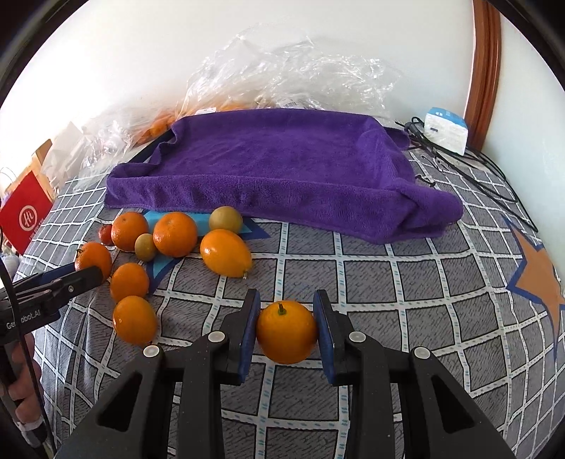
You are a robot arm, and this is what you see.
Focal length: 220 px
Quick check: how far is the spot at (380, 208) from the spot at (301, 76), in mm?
339 mm.
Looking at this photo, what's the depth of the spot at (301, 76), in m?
0.327 m.
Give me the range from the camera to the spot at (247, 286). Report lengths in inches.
5.8 in.
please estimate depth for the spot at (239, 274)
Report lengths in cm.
14.4 cm.
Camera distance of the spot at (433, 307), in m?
0.124 m.
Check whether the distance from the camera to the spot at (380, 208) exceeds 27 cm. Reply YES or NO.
NO.
